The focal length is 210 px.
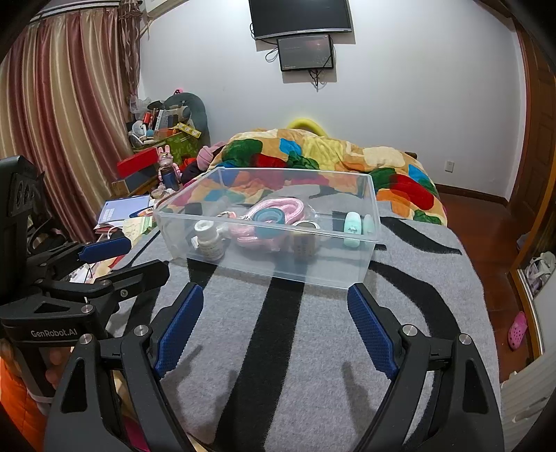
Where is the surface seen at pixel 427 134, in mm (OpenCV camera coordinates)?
(1239, -775, 1266)

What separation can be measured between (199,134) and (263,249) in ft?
5.73

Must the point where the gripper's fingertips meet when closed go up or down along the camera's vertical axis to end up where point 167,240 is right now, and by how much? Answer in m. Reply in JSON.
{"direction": "up", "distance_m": 0.024}

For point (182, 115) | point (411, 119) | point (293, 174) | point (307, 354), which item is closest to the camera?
point (307, 354)

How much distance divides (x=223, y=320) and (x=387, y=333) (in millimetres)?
164

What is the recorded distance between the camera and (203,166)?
1015 millimetres

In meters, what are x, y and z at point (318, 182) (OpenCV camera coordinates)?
(0.067, -0.073, 0.313)

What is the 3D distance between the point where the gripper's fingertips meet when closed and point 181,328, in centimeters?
6.4

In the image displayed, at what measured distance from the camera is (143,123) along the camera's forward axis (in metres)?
1.59

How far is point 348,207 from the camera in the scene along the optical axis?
32.0 cm

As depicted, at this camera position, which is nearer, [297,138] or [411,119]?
[297,138]

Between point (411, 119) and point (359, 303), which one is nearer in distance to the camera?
point (359, 303)

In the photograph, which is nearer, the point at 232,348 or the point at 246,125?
the point at 232,348

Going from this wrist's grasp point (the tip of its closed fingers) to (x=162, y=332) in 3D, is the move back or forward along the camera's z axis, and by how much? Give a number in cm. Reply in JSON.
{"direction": "back", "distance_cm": 6.0}

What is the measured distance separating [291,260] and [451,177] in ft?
6.64

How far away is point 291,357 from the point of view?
158mm

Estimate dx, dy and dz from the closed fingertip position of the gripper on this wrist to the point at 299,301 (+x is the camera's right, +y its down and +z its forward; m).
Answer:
(0.025, 0.034, 0.078)

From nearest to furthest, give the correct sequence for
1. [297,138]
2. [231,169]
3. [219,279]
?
[219,279] < [231,169] < [297,138]

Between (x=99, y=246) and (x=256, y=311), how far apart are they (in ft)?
0.56

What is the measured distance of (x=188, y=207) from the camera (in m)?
0.30

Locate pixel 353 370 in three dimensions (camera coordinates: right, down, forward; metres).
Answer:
(0.065, 0.113, 0.139)

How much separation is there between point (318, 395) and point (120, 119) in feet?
7.29

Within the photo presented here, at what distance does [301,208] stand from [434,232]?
22.0 cm

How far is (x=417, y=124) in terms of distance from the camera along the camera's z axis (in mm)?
1257

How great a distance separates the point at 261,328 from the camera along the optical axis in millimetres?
185

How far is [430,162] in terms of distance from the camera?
1398 millimetres

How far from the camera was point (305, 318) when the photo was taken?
0.19 meters
